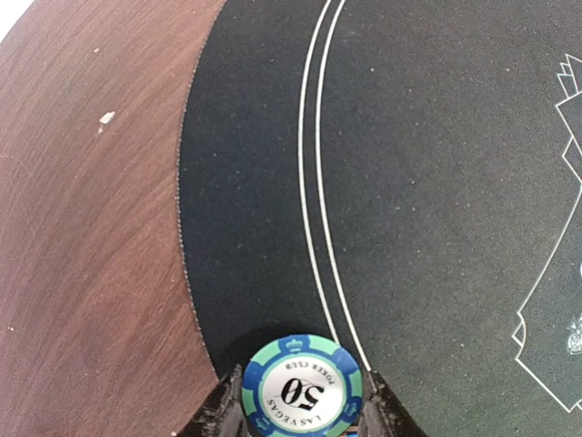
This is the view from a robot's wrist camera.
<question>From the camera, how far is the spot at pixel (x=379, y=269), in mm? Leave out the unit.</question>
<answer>102</answer>
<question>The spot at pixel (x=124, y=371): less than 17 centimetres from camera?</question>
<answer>yes</answer>
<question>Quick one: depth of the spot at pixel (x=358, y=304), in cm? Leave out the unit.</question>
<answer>10.1</answer>
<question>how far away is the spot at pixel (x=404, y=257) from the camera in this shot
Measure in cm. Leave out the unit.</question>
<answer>10.2</answer>
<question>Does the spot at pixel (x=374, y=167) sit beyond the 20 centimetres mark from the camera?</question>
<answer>no</answer>
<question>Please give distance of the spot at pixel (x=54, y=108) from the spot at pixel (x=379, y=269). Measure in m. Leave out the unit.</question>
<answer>0.175</answer>
